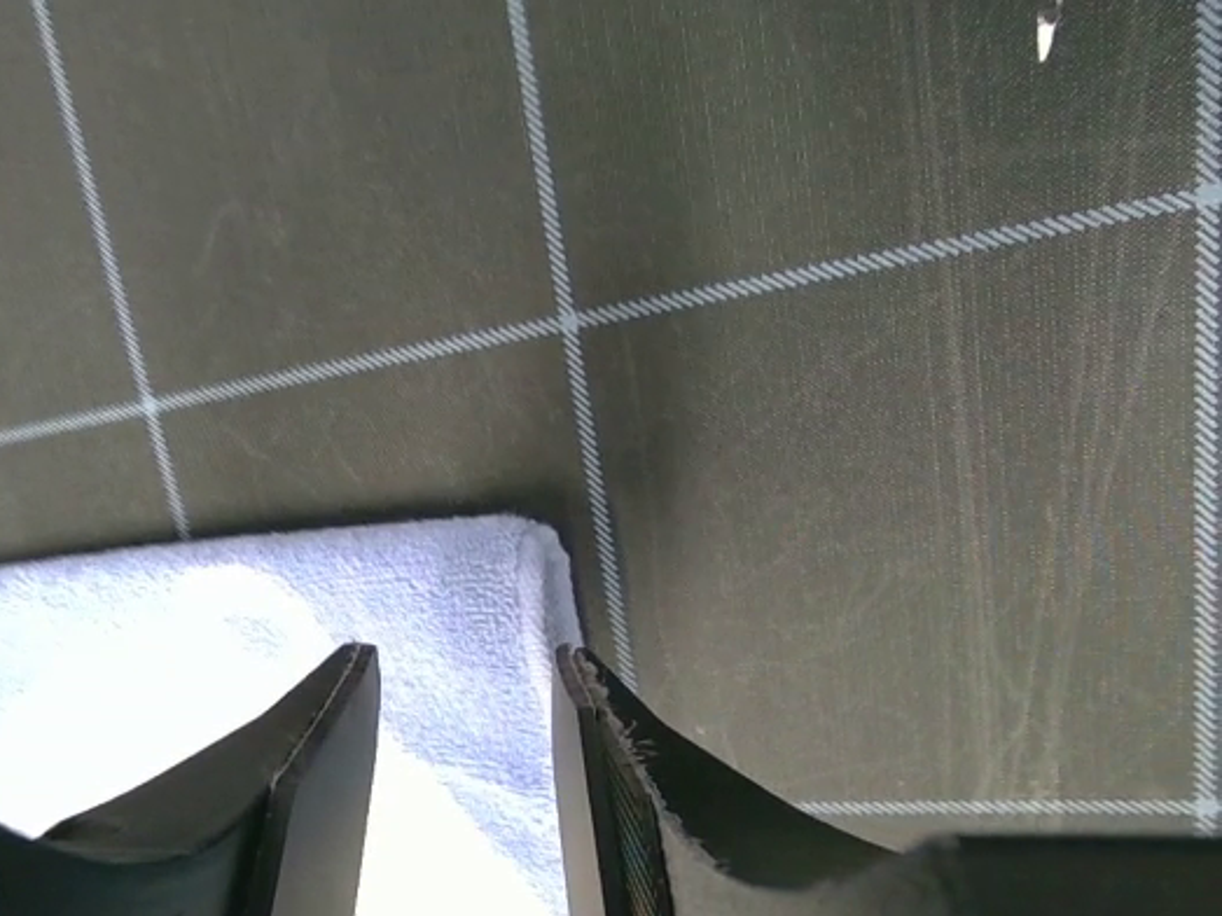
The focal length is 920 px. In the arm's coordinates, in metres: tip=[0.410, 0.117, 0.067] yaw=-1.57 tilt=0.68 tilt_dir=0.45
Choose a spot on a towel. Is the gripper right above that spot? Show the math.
Towel: at (31, 690)
Going straight down, the gripper lands at: (533, 596)
Offset right in the picture ≈ -0.142 m
Offset up in the picture ≈ -0.044 m
Picture right, in the arm's axes = (cos(yaw), sin(yaw)) = (cos(-1.57), sin(-1.57)) = (0.001, -1.000)
Picture up, in the arm's axes = (-sin(yaw), cos(yaw)) = (1.000, 0.001)
Move = offset right × picture right + offset up × picture up = -0.142 × (0.001, -1.000) + (-0.044) × (1.000, 0.001) = (-0.044, 0.142) m
New position = tip + move = (0.410, 0.117) + (-0.044, 0.142) = (0.366, 0.259) m
Distance to move = √((-0.044)² + 0.142²) = 0.149 m
Lined up (within 0.02 m)? 0.149 ≥ 0.02, so no
